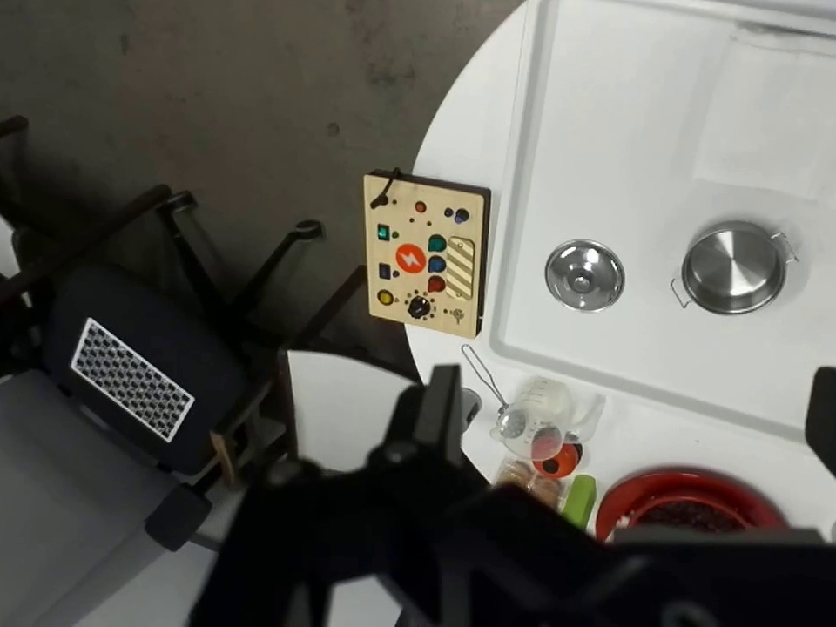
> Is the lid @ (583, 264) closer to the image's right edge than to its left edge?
yes
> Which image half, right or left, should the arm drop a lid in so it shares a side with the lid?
right
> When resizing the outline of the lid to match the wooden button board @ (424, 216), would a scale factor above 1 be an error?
no
